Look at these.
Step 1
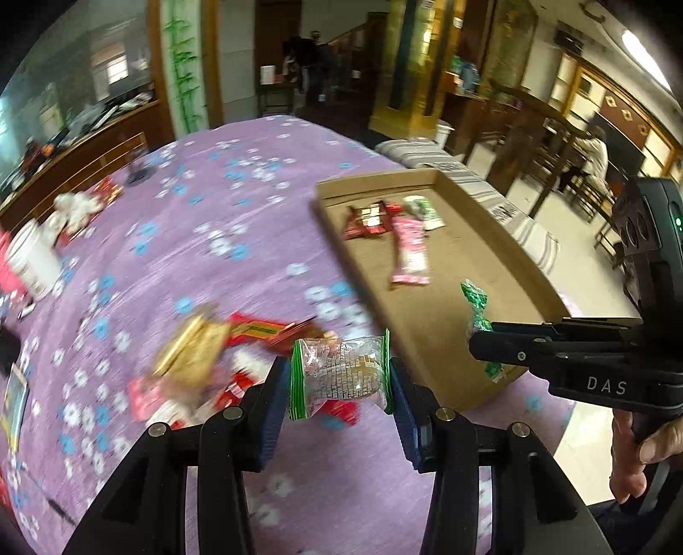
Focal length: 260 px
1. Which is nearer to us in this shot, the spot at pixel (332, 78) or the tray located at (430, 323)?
That would be the tray located at (430, 323).
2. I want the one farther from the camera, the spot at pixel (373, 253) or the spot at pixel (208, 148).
The spot at pixel (208, 148), it's more distant.
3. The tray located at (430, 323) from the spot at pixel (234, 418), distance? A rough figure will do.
About 21 centimetres, straight-line.
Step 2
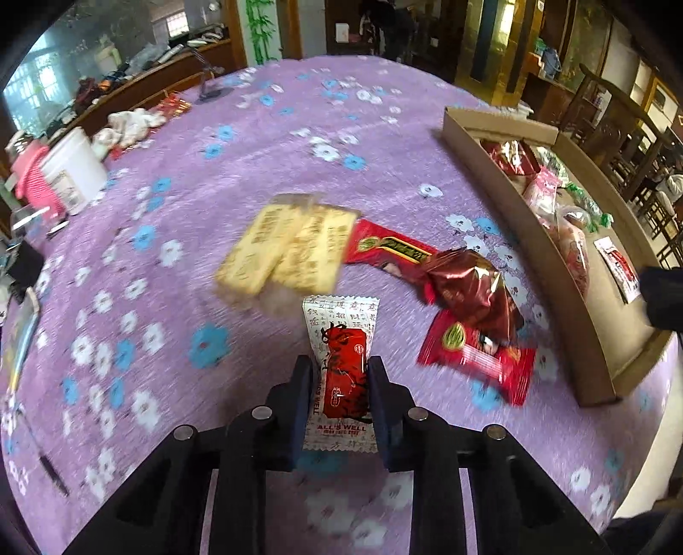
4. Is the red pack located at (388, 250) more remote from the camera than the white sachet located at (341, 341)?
yes
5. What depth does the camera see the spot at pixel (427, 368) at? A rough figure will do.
I'd estimate 13 centimetres.
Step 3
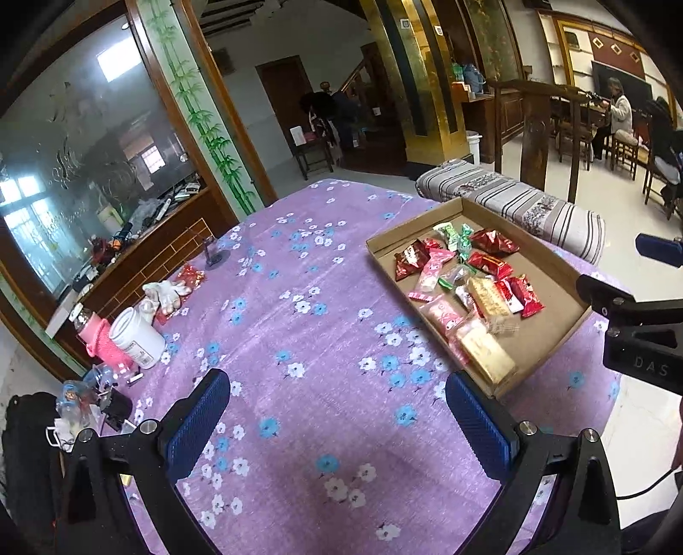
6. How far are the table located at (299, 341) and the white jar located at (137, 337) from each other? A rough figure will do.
Roughly 33 centimetres in a straight line.
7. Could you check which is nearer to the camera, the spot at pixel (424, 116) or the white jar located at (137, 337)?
It looks like the white jar located at (137, 337) is nearer.
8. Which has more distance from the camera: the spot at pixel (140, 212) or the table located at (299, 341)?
The more distant is the spot at pixel (140, 212).
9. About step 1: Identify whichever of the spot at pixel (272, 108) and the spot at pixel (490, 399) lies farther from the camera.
The spot at pixel (272, 108) sits farther back.
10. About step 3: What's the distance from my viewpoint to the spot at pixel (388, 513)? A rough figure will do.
It's roughly 17 centimetres from the lens.
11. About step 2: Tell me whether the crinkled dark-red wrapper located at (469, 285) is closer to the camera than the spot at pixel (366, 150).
yes
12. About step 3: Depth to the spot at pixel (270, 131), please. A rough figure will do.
I'd estimate 388 centimetres.
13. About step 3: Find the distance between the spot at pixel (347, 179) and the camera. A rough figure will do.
Close to 276 centimetres.
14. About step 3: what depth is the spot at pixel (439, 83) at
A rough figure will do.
The depth is 146 centimetres.
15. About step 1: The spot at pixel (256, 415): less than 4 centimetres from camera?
no
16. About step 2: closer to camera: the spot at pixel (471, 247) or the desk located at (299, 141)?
The spot at pixel (471, 247) is nearer the lens.
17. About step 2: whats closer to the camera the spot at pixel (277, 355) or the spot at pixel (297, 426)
Going with the spot at pixel (297, 426).
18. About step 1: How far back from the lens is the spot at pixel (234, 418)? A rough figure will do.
Somewhere near 7 centimetres.
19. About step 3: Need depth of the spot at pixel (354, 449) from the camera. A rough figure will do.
Approximately 23 centimetres.
